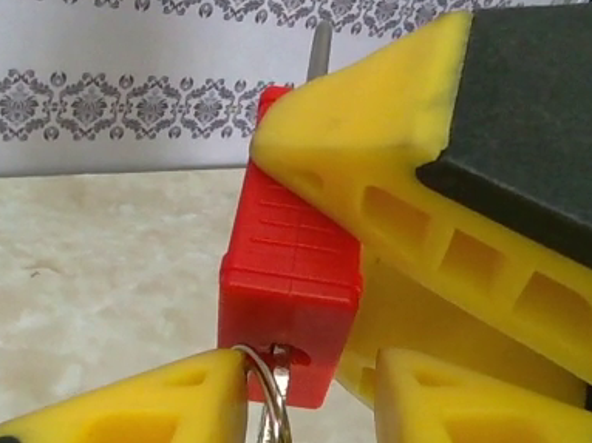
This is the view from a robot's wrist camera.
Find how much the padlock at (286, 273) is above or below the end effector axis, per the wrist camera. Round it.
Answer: up 0.02 m
